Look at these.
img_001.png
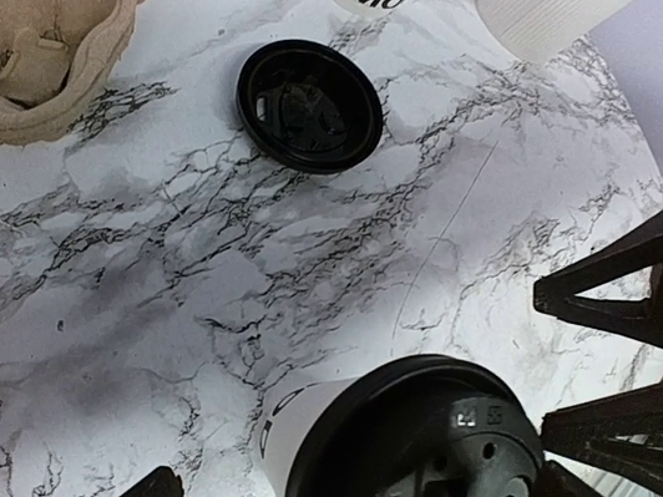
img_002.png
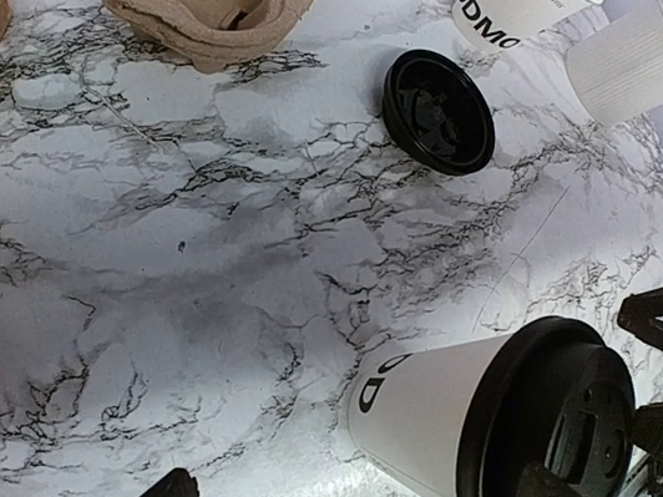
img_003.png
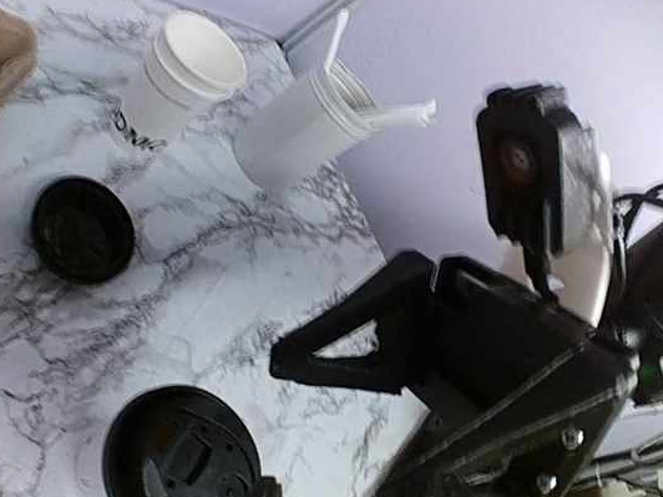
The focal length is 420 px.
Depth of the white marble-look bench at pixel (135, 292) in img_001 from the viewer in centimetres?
19.2 cm
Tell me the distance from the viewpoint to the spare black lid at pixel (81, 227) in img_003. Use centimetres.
30.0 cm
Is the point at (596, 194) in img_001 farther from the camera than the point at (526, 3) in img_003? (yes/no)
no
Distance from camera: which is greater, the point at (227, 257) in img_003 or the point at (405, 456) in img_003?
the point at (405, 456) in img_003
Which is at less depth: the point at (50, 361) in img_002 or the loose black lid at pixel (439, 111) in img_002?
the point at (50, 361) in img_002
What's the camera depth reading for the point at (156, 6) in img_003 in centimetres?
49.9 cm
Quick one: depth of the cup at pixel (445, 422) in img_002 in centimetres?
12.3 cm
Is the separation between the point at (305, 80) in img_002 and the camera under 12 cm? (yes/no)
no
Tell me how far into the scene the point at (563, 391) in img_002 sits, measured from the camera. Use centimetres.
10.3 cm
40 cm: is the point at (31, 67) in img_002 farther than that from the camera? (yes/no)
no
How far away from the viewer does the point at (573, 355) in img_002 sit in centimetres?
11.3 cm
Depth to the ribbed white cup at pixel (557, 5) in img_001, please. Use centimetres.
29.5 cm
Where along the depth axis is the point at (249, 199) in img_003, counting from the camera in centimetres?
49.0 cm
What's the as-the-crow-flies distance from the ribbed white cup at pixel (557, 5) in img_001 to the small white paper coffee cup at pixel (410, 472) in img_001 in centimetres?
38.6 cm
